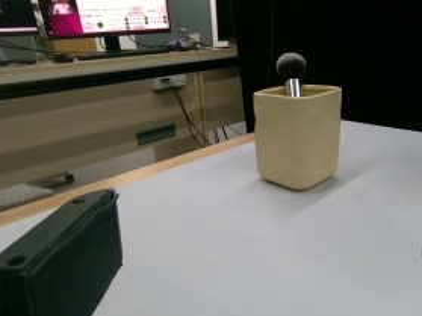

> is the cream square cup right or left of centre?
Right.
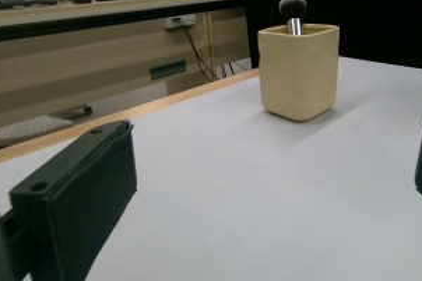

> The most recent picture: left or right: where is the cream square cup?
Right.
